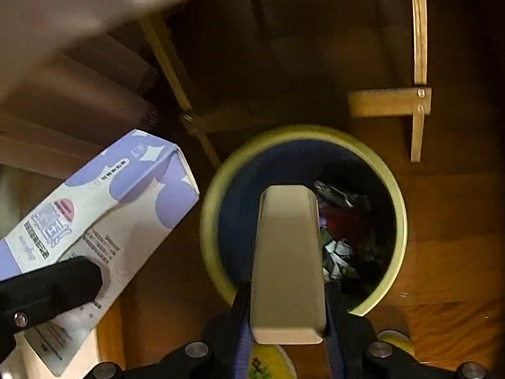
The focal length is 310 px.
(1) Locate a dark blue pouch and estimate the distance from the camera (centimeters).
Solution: This photo doesn't show any dark blue pouch.
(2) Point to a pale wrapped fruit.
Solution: The camera can't see the pale wrapped fruit from here.
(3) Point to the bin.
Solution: <399, 218>
